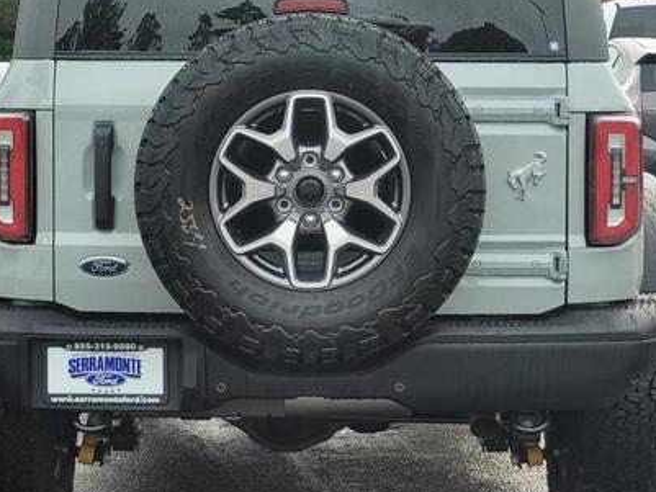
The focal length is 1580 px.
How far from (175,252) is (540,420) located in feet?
3.93

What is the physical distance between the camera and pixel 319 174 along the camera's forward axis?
3858 millimetres

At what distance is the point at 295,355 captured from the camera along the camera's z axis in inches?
150

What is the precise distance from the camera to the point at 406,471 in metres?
5.58

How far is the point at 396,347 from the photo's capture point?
4.00m

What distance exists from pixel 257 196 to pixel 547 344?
2.80 feet

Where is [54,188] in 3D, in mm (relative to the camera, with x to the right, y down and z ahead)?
(-719, -150, 4137)

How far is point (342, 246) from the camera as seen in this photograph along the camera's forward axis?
3856mm

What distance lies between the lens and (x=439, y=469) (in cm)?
562

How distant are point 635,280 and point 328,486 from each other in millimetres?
1572

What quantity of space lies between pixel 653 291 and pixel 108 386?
1515 mm

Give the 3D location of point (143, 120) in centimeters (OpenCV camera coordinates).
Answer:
(-48, -33, 409)

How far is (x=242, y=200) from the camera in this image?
12.7ft

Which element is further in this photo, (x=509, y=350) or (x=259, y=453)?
(x=259, y=453)

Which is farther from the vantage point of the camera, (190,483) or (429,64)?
(190,483)

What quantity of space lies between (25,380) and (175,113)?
845 millimetres

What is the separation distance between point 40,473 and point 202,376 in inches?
27.5

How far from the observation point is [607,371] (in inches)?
161

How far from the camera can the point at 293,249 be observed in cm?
388

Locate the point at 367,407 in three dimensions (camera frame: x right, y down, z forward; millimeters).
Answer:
(101, 419, 4098)

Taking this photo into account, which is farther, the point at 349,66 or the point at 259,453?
the point at 259,453
